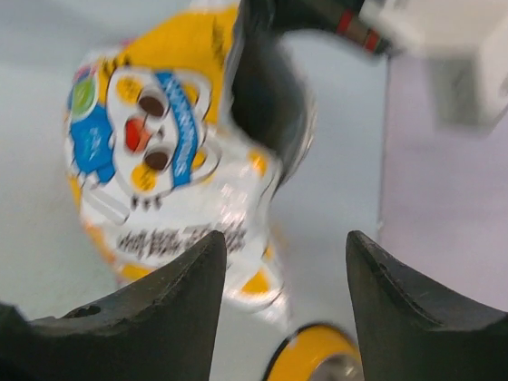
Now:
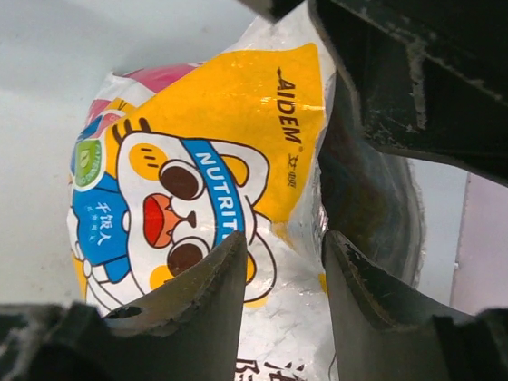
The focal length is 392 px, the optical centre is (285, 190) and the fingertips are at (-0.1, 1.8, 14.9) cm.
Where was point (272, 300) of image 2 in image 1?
[217, 177]
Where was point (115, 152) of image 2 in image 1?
[105, 86]
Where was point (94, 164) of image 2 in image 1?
[89, 97]
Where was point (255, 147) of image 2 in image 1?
[203, 71]
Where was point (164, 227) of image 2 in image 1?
[141, 140]
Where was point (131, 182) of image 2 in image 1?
[116, 109]
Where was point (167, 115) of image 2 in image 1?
[143, 53]
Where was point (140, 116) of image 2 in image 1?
[125, 54]
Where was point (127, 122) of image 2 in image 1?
[115, 60]
